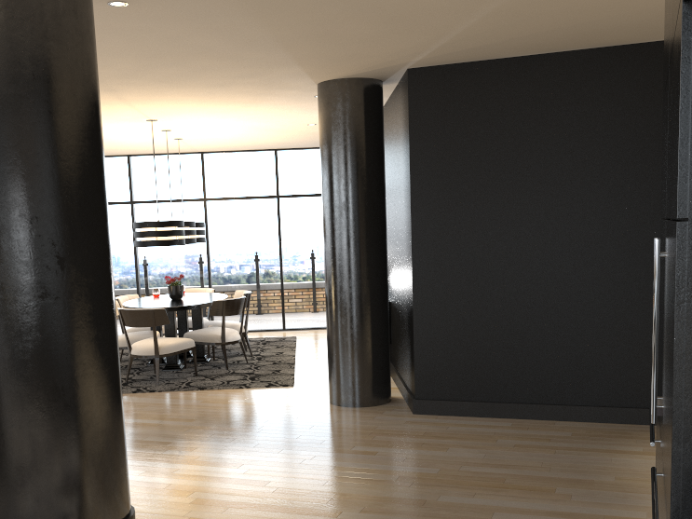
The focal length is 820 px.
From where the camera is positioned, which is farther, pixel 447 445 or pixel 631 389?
pixel 631 389

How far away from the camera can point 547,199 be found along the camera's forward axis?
6262 mm

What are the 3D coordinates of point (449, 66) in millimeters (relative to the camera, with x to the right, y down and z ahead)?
(781, -1451, 6465)

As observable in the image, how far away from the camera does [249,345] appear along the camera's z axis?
10000 millimetres

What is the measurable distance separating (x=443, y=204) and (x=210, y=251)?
6.66 meters

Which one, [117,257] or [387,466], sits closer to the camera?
[387,466]

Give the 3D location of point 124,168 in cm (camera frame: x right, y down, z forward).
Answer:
(-333, -136, 1246)

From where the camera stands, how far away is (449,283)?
21.4ft

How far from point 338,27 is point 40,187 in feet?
7.86

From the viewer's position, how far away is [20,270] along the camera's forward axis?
133 inches

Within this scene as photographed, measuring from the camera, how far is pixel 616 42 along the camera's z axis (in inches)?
235

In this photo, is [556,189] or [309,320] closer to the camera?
[556,189]

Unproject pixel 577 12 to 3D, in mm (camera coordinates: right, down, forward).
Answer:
(1365, -1443, 5082)

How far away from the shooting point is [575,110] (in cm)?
617

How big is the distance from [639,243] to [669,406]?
4.85m

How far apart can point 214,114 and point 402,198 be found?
99.9 inches

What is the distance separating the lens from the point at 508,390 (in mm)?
6416

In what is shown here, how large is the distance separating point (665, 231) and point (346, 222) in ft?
16.4

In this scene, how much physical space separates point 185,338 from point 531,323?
12.8 ft

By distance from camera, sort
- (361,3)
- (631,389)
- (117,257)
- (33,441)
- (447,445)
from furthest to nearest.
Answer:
(117,257) > (631,389) > (447,445) > (361,3) > (33,441)

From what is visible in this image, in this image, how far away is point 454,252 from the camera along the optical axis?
6.51 metres

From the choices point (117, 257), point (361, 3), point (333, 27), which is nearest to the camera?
point (361, 3)

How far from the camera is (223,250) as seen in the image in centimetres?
1255
